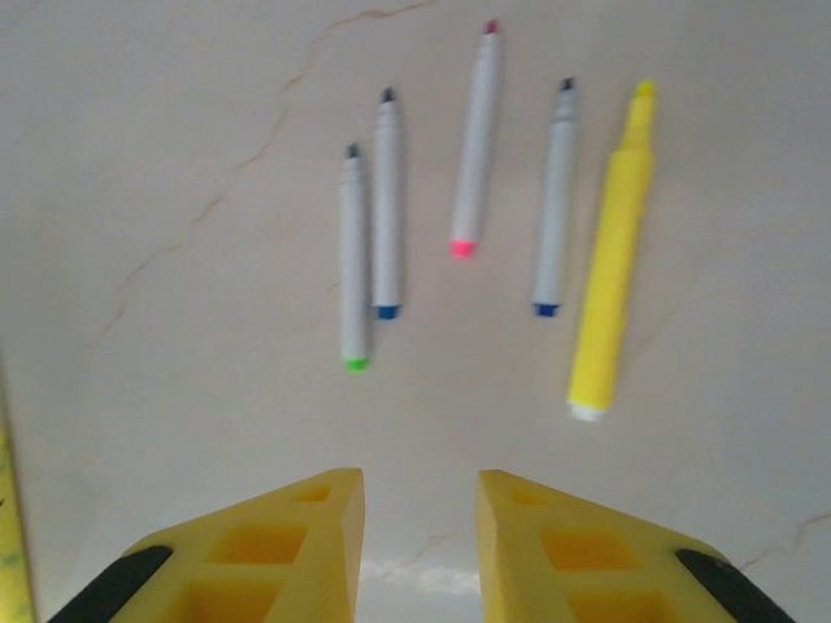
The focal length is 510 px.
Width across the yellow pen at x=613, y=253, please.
15 mm

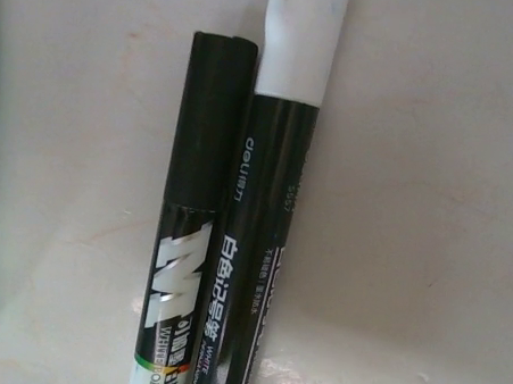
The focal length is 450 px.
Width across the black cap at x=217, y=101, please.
14 mm

